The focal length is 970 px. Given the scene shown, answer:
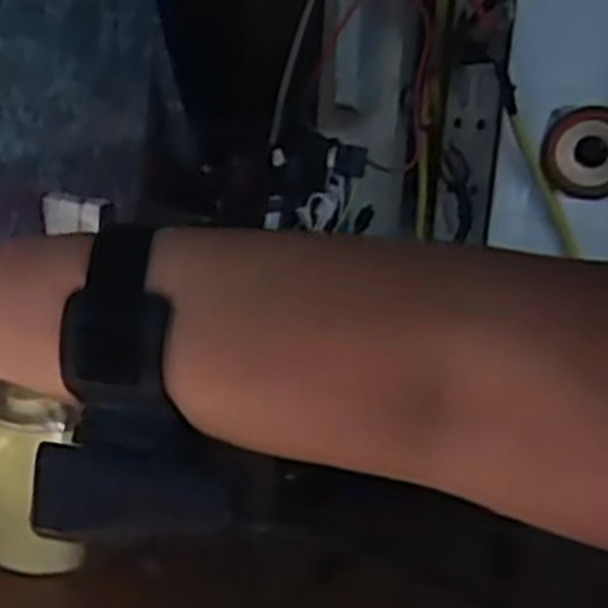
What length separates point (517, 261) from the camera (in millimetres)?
299

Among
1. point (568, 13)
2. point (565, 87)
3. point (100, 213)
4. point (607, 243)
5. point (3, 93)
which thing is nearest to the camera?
point (100, 213)

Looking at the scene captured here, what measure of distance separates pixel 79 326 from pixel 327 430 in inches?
3.44

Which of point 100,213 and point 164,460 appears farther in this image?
point 100,213

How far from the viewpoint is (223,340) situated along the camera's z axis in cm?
30.4

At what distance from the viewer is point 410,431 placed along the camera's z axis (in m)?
0.29

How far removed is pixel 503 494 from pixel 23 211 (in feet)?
1.94

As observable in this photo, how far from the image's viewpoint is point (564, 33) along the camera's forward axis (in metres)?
0.98

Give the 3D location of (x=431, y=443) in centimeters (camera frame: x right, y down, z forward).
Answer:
(3.8, 4.2, 29.6)

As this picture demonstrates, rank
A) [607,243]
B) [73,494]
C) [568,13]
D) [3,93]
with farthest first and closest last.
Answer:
1. [568,13]
2. [607,243]
3. [3,93]
4. [73,494]

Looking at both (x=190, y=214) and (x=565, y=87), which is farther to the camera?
(x=565, y=87)

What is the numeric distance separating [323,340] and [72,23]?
618 millimetres

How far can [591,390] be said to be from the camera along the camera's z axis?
0.872ft

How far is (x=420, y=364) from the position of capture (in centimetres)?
28.9

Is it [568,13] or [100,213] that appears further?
[568,13]

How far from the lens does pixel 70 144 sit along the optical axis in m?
0.85

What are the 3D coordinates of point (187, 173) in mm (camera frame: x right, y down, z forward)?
(-117, -130, 969)

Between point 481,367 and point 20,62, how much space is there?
61.1cm

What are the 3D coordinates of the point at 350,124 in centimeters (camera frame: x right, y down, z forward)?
(4.0, -15.9, 87.7)

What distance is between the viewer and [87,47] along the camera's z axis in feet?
2.79

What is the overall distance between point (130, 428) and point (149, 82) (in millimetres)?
672

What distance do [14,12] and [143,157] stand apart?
211 mm

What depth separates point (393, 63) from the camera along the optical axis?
85.4 cm
